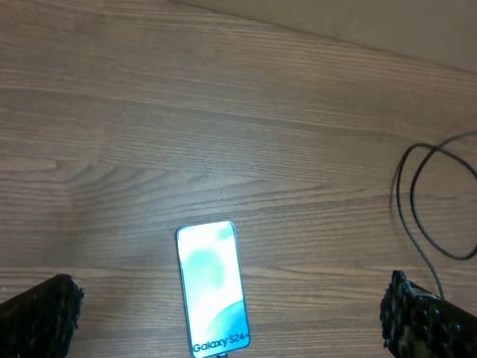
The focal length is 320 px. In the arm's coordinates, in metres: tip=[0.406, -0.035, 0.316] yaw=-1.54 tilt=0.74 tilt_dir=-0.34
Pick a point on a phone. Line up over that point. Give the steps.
Phone: pixel (207, 242)
Where the gripper would land: (151, 261)
Offset right in the image: about 0.068 m
Offset up in the image: about 0.025 m
Image right, in the arm's axes = (cos(yaw), sin(yaw)) = (cos(-1.54), sin(-1.54)) = (0.031, -1.000)
Image up, in the arm's axes = (-sin(yaw), cos(yaw)) = (1.000, 0.031)
Move = offset right * image right + offset up * image up = 0.068 * (0.031, -1.000) + 0.025 * (1.000, 0.031) = (0.027, -0.067) m
Goal = tip + move = (0.406, -0.035) + (0.027, -0.067) = (0.433, -0.102) m
Length of the move = sqrt(0.027^2 + (-0.067)^2) = 0.072 m
Already lined up (within 0.02 m)? 0.072 >= 0.02, so no
